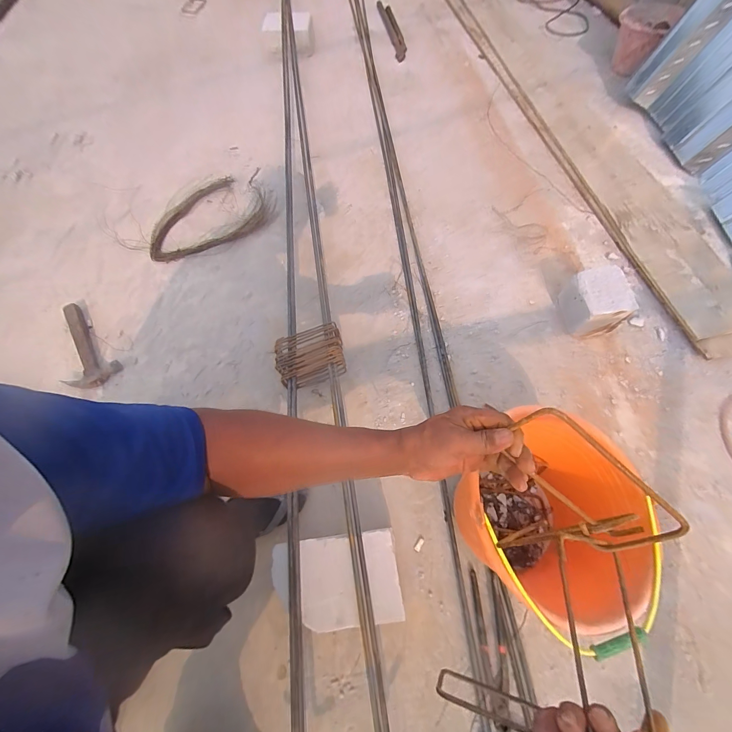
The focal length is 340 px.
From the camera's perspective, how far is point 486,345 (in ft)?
3.013

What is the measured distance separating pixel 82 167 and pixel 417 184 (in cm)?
136.7

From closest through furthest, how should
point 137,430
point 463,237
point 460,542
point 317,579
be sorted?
1. point 137,430
2. point 317,579
3. point 460,542
4. point 463,237

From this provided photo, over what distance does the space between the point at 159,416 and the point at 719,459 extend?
111.5 cm

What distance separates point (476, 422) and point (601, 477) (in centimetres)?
42.2

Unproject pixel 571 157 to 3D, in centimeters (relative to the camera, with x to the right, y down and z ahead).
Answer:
(75.9, -77.0, 124.7)

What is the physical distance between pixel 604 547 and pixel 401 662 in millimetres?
510

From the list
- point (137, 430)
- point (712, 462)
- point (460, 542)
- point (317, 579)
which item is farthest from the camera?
point (712, 462)

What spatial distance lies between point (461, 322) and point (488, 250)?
0.290 meters

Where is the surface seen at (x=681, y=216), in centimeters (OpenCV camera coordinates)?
(96.9, -45.8, 104.0)

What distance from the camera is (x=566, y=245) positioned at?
1056 millimetres

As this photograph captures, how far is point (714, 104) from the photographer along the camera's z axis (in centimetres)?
111.6

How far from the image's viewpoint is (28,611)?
0.178 metres

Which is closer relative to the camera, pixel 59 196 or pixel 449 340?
pixel 449 340

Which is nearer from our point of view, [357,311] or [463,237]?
[357,311]

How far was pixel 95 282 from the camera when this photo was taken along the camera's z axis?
1.106m

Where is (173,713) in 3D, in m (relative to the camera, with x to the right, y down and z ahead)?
(-0.352, 0.634, 0.616)

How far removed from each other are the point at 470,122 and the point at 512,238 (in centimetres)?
72.8

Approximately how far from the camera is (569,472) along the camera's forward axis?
63.3 cm

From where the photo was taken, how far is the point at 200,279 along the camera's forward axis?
1.100 metres

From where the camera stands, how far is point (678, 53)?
1163 mm

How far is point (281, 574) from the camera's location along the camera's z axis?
61.6 cm
